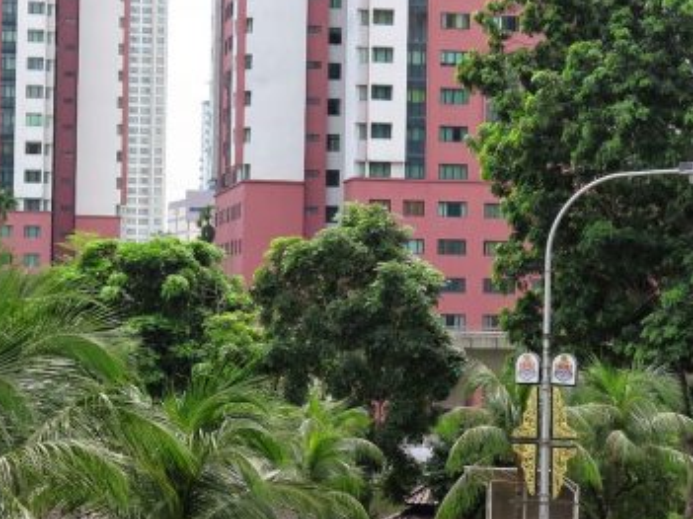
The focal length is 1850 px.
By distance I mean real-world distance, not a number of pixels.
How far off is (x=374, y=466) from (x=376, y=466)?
0.22ft

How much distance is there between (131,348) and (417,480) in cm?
3916

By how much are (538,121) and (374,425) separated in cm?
1478

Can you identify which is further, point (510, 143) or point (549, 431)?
point (510, 143)

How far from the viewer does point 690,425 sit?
53420mm

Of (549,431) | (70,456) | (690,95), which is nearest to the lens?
(70,456)

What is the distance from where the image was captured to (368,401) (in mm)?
63012

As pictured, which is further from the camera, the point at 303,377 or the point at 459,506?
the point at 303,377

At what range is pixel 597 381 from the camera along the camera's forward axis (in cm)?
5430

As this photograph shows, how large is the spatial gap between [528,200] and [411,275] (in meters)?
7.12

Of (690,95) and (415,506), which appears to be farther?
(415,506)

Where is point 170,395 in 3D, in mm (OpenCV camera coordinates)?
(-3305, 2569, 35110)

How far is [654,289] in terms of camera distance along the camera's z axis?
190 feet

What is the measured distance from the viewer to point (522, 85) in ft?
195

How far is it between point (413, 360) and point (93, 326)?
37.9m

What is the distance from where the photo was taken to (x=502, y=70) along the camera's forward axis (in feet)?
197

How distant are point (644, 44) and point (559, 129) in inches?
157

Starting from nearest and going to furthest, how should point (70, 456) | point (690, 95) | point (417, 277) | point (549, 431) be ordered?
point (70, 456)
point (549, 431)
point (690, 95)
point (417, 277)

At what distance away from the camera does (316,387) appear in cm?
5821

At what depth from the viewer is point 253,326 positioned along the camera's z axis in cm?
7255

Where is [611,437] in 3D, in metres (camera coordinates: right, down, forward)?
(7.51, 5.05, 52.24)

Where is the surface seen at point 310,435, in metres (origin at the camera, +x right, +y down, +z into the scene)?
(-0.94, 4.71, 49.71)

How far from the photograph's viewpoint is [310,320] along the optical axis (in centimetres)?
6341
